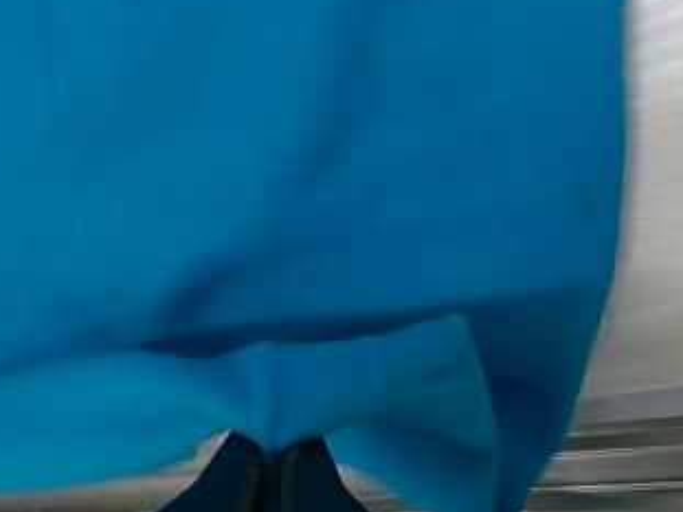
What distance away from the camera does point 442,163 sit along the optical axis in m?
0.174

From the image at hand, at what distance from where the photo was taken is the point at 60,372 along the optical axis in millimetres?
211

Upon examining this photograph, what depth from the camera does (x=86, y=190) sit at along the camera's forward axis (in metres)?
0.196

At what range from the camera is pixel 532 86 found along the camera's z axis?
0.543 ft

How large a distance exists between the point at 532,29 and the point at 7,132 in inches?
4.60

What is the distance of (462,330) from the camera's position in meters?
0.178

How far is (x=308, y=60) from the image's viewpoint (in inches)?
6.70

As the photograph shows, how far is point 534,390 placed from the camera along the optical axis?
18.7cm

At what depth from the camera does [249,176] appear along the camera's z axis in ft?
0.598

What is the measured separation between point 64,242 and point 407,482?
0.097m

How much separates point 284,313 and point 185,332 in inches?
1.03

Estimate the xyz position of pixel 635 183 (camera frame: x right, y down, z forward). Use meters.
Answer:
(0.058, -0.014, 0.172)

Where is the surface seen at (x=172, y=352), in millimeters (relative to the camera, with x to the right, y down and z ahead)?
(-40, 23, 203)

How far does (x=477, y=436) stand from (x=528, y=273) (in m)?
0.036

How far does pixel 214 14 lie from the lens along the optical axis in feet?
0.567

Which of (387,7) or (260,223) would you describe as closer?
(387,7)

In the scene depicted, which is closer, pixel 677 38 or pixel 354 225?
pixel 677 38

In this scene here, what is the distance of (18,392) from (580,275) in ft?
0.473

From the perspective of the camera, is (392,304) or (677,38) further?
(392,304)

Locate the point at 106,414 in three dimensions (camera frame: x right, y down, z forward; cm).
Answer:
(-5.7, 3.9, 20.5)

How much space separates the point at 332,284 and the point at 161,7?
0.218 feet
